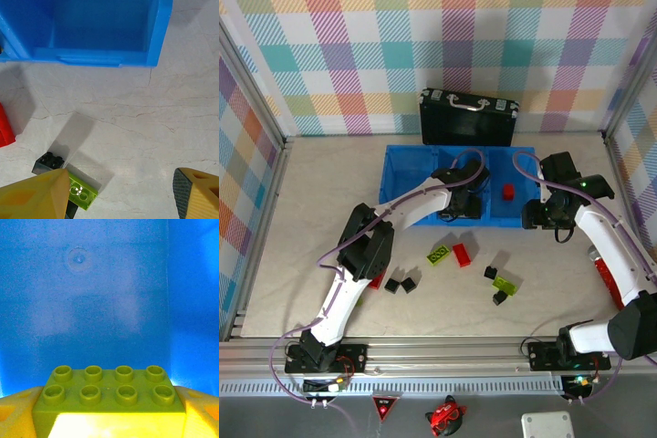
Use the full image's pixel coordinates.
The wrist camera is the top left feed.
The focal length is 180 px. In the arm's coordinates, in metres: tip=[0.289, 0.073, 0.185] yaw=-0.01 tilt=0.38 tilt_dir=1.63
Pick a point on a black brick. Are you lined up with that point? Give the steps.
Black brick: pixel (49, 162)
Going straight down, the gripper lands at: (124, 124)
Gap right in the image ~ -0.105 m
Gap up in the image ~ -0.051 m
Image right, in the arm's axes = (cos(yaw), sin(yaw)) = (cos(-0.01), sin(-0.01)) = (1.000, -0.010)
Image up, in the arm's axes = (-sin(yaw), cos(yaw)) = (0.010, 1.000)
Move = gap right * image right + gap up * image up = -0.105 * (1.000, -0.010) + (-0.051) * (0.010, 1.000) = (-0.106, -0.050) m
New position = tip + move = (0.289, 0.073) + (-0.106, -0.050) = (0.183, 0.023) m
Length of the move = sqrt((-0.106)**2 + (-0.050)**2) = 0.117 m
Lined up (within 0.02 m)? 0.117 >= 0.02, so no
